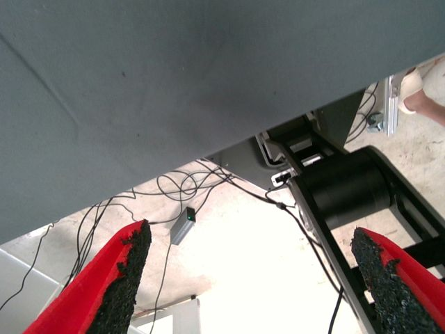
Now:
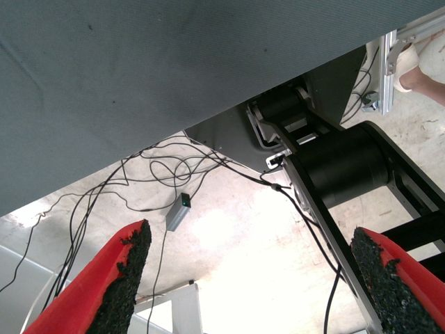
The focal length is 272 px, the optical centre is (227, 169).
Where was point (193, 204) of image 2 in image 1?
[198, 219]
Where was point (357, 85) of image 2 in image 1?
[362, 106]
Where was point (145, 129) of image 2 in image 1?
[164, 158]
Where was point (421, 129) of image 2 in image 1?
[426, 149]
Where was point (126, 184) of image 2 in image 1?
[133, 196]
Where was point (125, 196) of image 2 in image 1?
[131, 209]
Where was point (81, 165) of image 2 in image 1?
[104, 189]
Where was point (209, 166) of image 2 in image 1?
[215, 182]
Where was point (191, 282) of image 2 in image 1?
[193, 297]
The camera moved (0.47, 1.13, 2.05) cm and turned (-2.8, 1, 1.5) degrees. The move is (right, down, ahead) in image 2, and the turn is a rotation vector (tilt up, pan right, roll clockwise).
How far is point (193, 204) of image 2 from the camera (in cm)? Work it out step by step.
Match in image 1: (198, 219)
Lens distortion: small
Corrected for the turn = (198, 219) rotated by (2.8, -1, -1.5) degrees = (195, 206)
Disparity in x = 195 - 193 = 2 px, too small to triangulate
Depth ≈ 148.5 cm
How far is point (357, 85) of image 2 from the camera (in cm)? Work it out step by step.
Match in image 1: (362, 106)
Lens distortion: small
Corrected for the turn = (362, 106) rotated by (2.8, -1, -1.5) degrees = (356, 89)
Disparity in y = 89 - 85 = 4 px, too small to triangulate
Depth ≈ 121.1 cm
